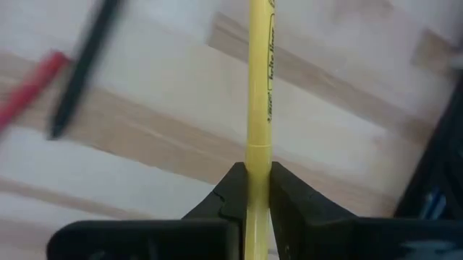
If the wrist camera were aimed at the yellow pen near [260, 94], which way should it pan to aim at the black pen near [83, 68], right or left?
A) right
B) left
B
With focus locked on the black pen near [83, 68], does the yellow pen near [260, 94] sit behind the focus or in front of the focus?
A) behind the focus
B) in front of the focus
B
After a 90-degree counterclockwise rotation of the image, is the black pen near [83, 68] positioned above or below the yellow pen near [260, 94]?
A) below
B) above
A
